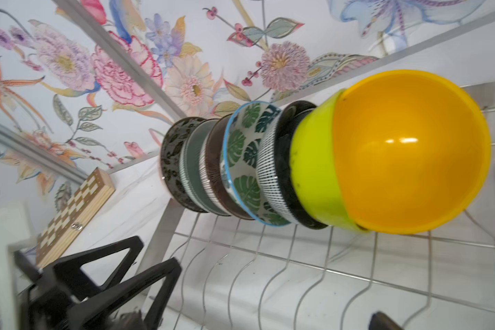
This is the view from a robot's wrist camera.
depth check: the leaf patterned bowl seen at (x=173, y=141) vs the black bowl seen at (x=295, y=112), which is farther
The leaf patterned bowl.
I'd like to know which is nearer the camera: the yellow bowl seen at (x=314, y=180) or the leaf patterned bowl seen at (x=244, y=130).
The yellow bowl.
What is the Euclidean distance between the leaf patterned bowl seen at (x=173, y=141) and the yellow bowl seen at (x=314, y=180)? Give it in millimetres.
168 mm.
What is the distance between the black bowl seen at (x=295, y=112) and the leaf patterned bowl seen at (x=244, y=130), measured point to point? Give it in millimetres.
45 mm.
